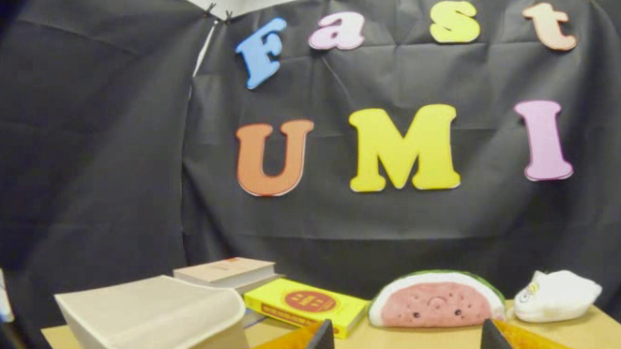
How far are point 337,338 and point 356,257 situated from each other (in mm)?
419

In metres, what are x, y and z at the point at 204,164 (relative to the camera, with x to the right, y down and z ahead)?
(-0.472, -0.051, 1.253)

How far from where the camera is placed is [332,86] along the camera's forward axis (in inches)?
42.98

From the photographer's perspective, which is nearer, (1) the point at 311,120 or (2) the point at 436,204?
(2) the point at 436,204

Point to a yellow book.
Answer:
(305,305)

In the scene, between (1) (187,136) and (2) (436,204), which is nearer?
(2) (436,204)

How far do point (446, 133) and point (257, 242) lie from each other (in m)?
0.810

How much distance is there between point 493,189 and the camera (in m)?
0.799

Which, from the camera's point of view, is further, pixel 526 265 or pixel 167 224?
pixel 167 224

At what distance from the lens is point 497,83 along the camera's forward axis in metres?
0.844

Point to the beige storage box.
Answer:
(150,325)

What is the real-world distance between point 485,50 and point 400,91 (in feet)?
1.231

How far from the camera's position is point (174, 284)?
49.4 centimetres

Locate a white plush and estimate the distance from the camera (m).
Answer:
(557,295), 0.408 m

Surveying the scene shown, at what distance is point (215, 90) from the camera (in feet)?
4.278

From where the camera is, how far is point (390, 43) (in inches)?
40.36

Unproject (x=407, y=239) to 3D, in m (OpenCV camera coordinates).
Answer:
(0.297, 0.236, 0.891)

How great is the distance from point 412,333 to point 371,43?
1.106 metres

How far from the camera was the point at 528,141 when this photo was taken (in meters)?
0.766

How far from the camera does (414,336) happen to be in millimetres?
527

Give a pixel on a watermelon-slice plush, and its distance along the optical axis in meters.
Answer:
(437, 302), 0.546 meters
